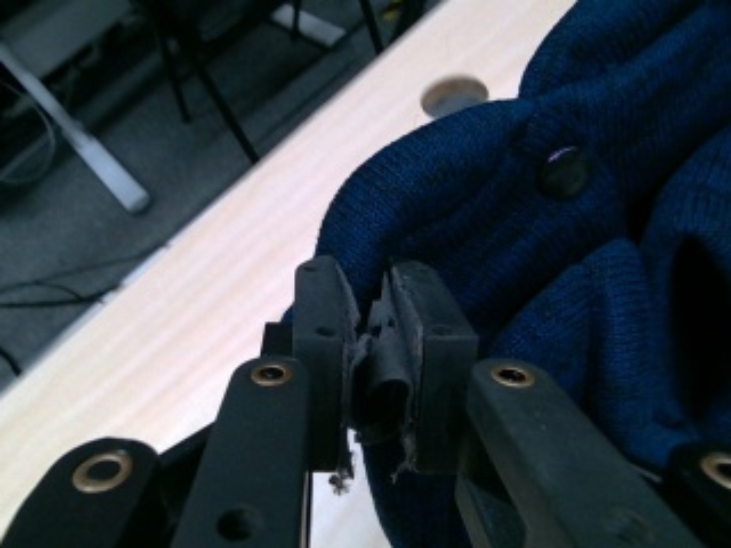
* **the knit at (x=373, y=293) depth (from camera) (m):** 0.100
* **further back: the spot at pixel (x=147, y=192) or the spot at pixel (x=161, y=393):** spot at pixel (x=147, y=192)
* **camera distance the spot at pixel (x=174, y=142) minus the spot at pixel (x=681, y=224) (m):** 1.370
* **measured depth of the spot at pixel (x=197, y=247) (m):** 0.364
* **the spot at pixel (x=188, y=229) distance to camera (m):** 0.376
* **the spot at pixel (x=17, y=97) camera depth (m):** 1.631
